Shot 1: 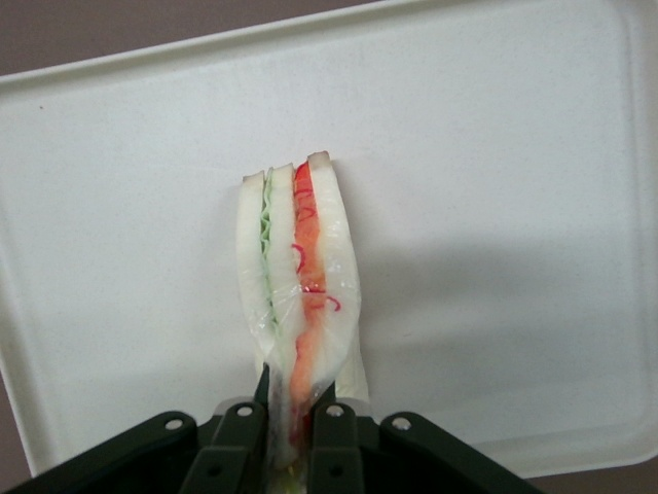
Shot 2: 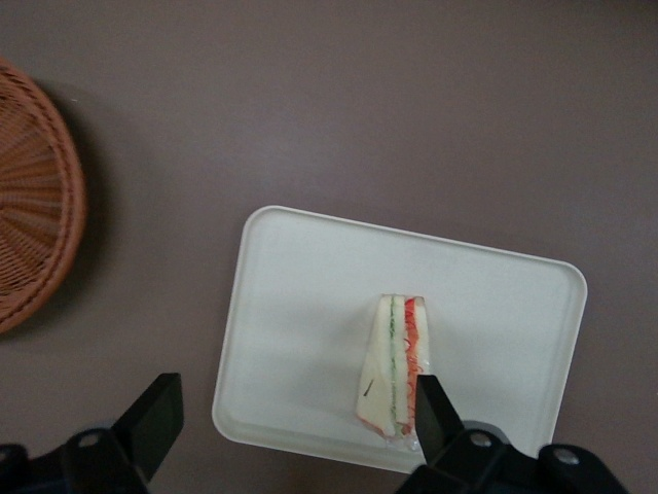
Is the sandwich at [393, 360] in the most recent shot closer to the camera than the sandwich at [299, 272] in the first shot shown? Nope
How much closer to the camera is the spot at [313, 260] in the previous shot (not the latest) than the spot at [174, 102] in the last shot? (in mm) 274 millimetres
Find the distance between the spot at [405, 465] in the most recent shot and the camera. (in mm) About 448 millimetres
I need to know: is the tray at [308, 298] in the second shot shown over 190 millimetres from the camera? Yep
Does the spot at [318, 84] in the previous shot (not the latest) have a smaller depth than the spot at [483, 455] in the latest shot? Nope
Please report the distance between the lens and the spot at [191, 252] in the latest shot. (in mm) About 436 millimetres
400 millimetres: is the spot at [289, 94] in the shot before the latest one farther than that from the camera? Nope
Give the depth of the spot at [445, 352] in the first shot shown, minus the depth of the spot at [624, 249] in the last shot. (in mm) -206 millimetres
